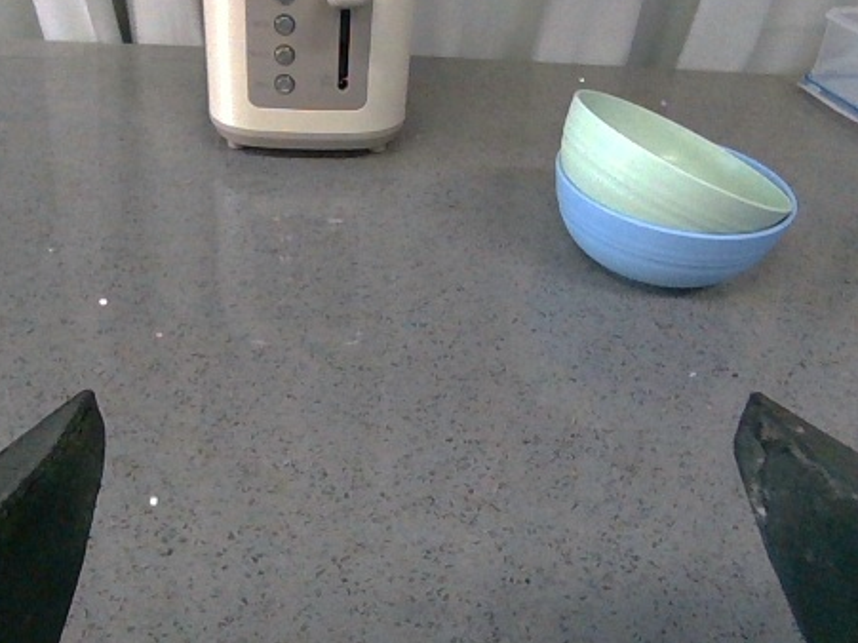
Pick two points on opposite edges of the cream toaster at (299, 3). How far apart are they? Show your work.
Physical size ≈ 14.3 cm
Opposite edges: (204, 3), (413, 3)
Apparent size = 413 − 204 = 209 px
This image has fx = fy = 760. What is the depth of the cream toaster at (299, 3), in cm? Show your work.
Depth = focal length × physical size ÷ apparent size = 760 × 14.3 ÷ 209 = 52.0 cm
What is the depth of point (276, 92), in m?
0.54
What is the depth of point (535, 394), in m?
0.37
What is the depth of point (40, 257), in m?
0.45
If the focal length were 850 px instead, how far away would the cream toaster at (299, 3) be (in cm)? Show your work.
Depth = focal length × physical size ÷ apparent size = 850 × 14.3 ÷ 209 = 58.2 cm
